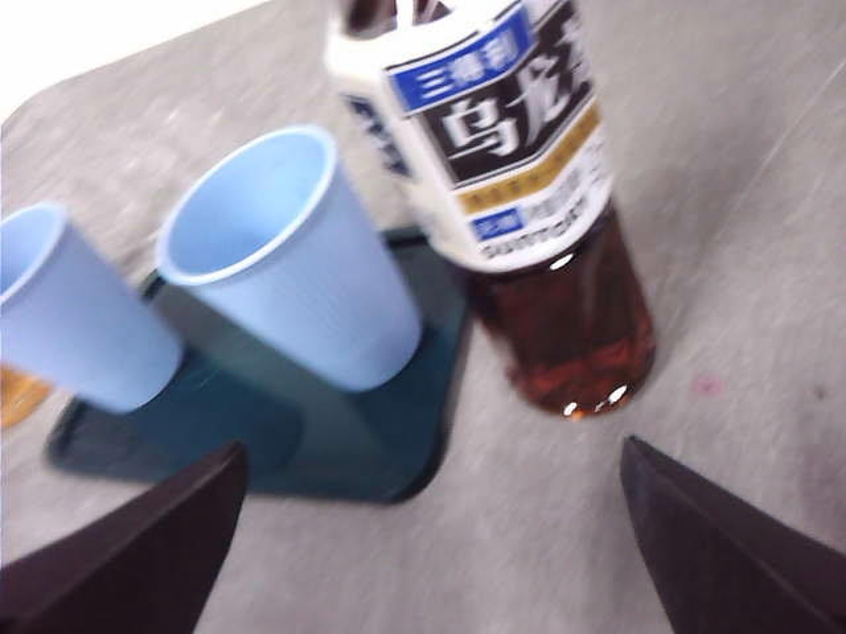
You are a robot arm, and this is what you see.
Estimate the left/right move needed to align the gripper with the dark tea bottle @ x=529, y=198. The sideways correction needed to align the end effector with the dark tea bottle @ x=529, y=198 is 2.4 centimetres to the right.
How far forward must the end effector still travel before its fingertips come level with the dark tea bottle @ x=529, y=198? Counting only the direction the gripper points, the dark tea bottle @ x=529, y=198 is ahead of the jaw tips by 5.3 centimetres.
What up/down adjustment of the end effector, in its own frame, centers it on the dark tea bottle @ x=529, y=198? To bring the jaws onto the dark tea bottle @ x=529, y=198 vertically in the wrist view, the gripper should travel 4.4 centimetres up.
